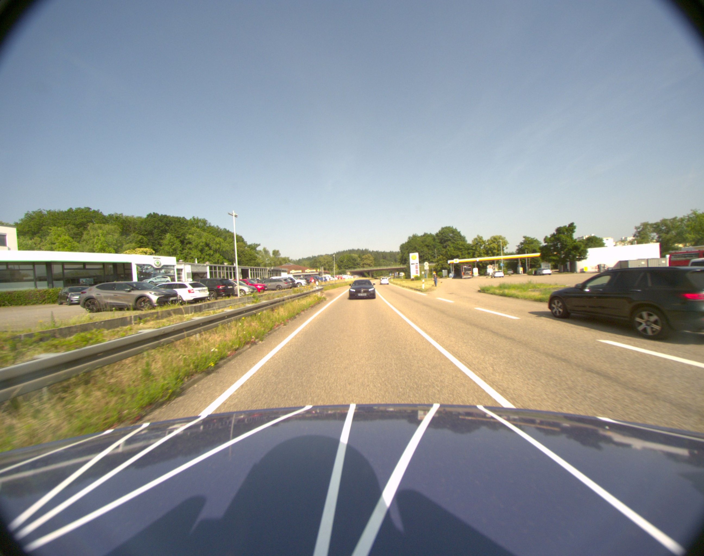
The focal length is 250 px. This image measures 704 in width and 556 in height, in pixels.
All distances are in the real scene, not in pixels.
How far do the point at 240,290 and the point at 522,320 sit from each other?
20387mm

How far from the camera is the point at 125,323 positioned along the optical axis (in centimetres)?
935

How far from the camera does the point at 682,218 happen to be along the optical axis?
67.1 m

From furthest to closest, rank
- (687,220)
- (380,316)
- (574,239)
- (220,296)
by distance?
(687,220) > (574,239) > (220,296) > (380,316)

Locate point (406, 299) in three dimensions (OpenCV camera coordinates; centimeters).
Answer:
(387, 135, 1799)

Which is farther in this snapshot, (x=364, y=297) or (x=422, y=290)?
(x=422, y=290)

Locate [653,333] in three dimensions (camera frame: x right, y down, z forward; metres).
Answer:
(6.67, 1.18, 5.50)

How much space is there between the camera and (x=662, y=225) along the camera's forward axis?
251 ft

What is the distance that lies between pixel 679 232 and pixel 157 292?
11483cm

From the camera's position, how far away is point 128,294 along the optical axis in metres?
12.8

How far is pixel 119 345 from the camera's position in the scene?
3.95 meters

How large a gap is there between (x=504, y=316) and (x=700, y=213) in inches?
3974

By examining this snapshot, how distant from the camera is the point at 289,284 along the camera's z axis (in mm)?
29078

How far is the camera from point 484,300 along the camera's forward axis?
15961 millimetres

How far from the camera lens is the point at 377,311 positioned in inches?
471

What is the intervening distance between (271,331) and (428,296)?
1476 centimetres

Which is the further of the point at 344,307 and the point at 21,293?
the point at 21,293

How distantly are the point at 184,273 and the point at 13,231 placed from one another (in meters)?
21.0

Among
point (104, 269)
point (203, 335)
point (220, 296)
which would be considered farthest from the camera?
point (104, 269)

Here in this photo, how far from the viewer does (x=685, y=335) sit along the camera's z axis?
4.87m

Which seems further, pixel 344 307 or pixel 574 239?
pixel 574 239

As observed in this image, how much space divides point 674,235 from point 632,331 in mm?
102595

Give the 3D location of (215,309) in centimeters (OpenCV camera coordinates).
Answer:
(-808, 171, 1452)
